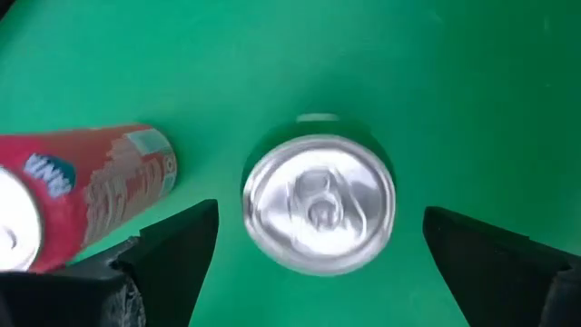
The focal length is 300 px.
If this photo were flipped top-to-bottom, which side of the green soda can at (318, 204) would the red can at (83, 194) be on: right or left?
left
If tape were laid horizontally from the left edge of the picture, which would it reach using less tape, the red can at (83, 194) or the green soda can at (318, 204)?
the red can
